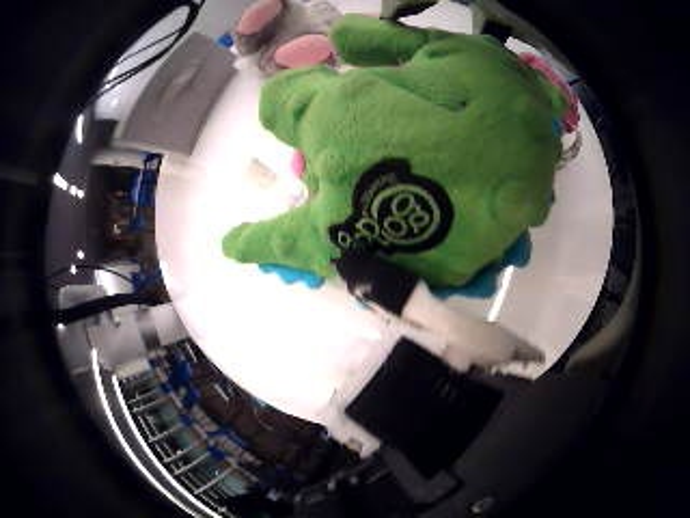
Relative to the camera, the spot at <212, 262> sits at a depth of 16.6 centimetres.
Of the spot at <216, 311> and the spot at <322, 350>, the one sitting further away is the spot at <216, 311>.
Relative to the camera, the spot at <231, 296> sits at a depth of 15.4 centimetres.
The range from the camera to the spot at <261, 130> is 12.8 centimetres.
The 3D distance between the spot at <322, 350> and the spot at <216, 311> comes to 15.7 centimetres.
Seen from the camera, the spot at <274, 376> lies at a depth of 13.9 centimetres.
